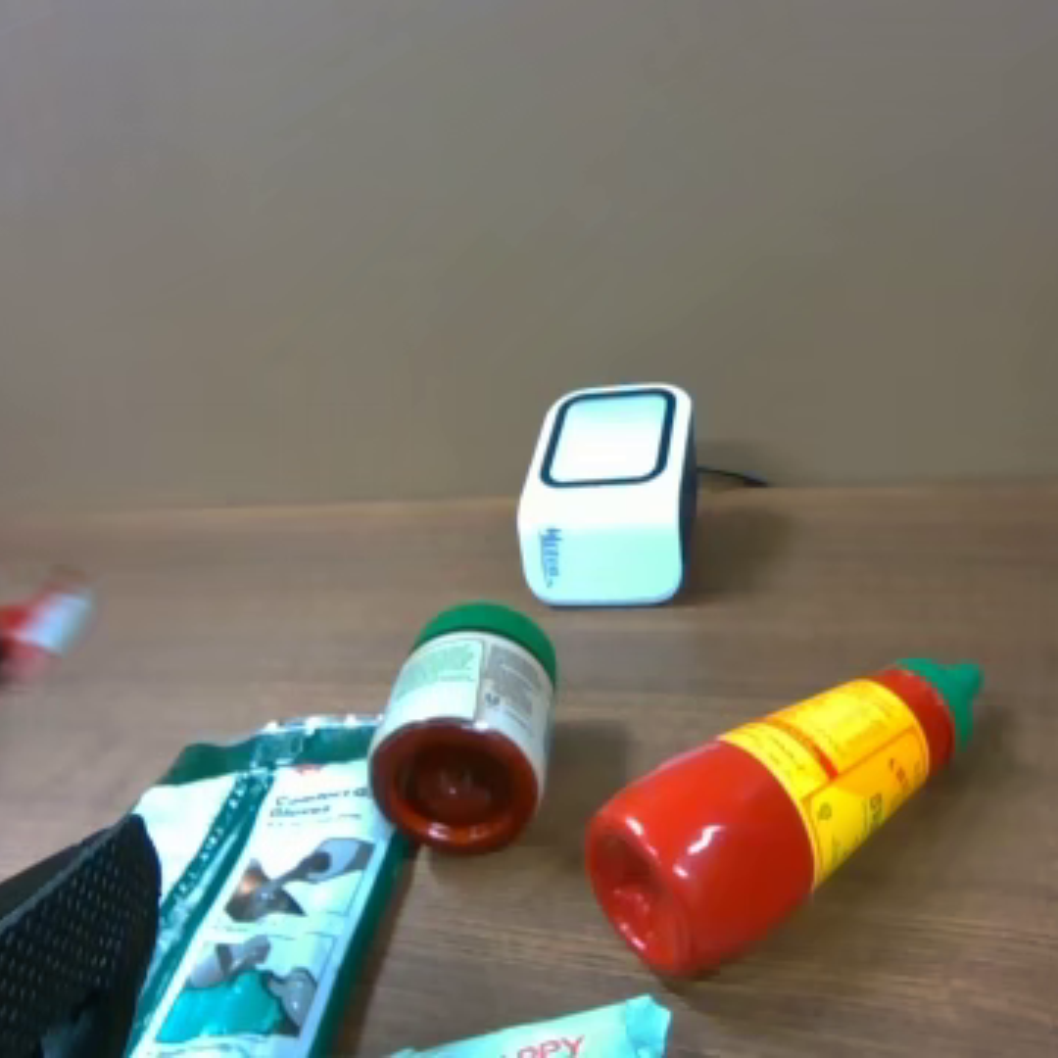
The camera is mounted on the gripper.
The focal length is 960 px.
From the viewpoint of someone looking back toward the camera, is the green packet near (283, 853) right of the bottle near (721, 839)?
Yes
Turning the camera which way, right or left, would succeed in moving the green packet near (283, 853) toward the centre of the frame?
Left
